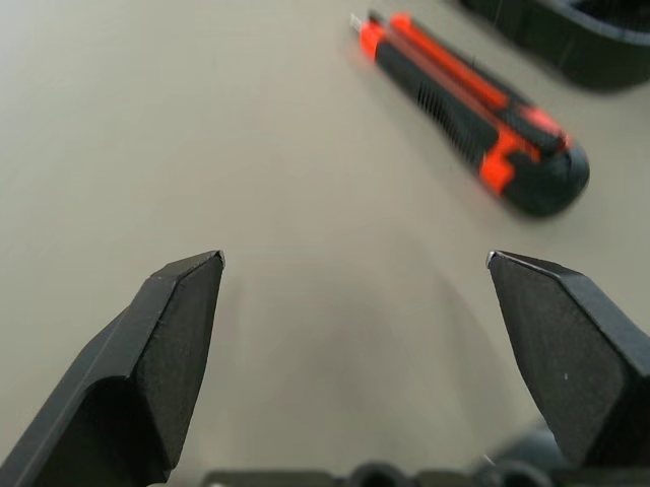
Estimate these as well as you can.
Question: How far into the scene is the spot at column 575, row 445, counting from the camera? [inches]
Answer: Its depth is about 2.7 inches.

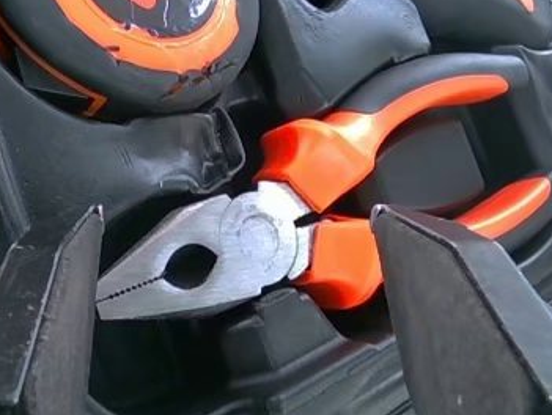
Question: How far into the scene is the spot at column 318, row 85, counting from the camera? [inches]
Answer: Its depth is about 5.6 inches.

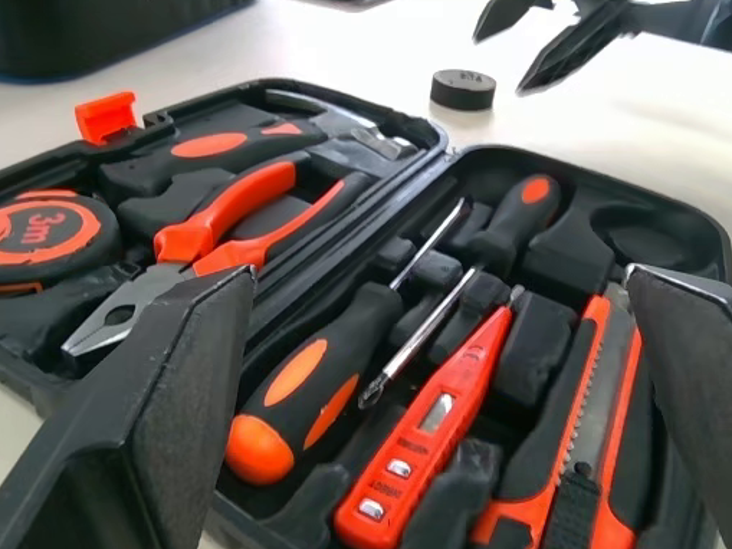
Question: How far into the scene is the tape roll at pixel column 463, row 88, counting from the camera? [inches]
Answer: Its depth is about 15.0 inches.

